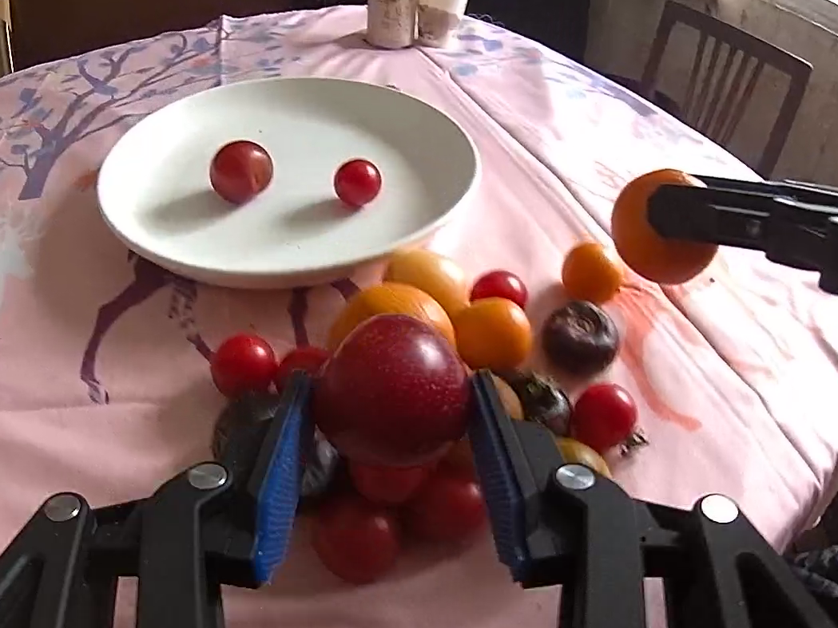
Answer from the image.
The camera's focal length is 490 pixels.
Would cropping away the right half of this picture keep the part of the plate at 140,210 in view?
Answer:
Yes.
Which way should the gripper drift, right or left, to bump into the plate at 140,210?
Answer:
Left.
